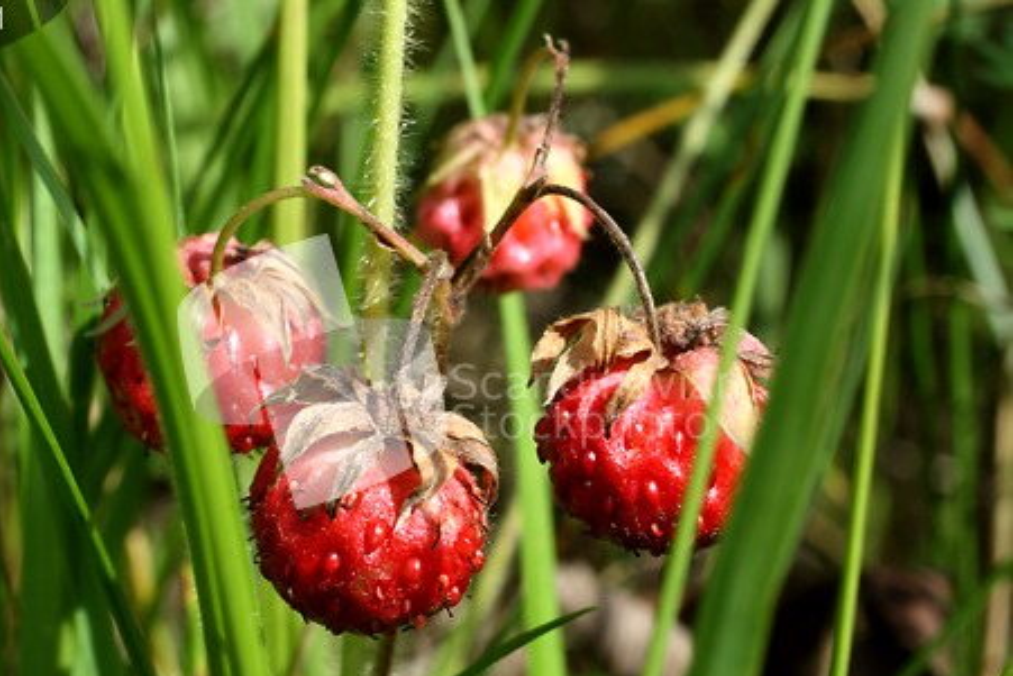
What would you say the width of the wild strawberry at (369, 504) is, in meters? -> The wild strawberry at (369, 504): about 0.013 m.
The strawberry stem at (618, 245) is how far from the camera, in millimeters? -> Approximately 134 mm.
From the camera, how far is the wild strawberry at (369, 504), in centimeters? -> The depth is 12.7 cm.
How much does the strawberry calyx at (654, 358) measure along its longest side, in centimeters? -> I make the strawberry calyx at (654, 358) about 1.3 cm.
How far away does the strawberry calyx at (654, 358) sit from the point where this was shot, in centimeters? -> The camera is 13.6 cm from the strawberry calyx at (654, 358).
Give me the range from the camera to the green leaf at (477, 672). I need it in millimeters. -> Depth: 128 mm.
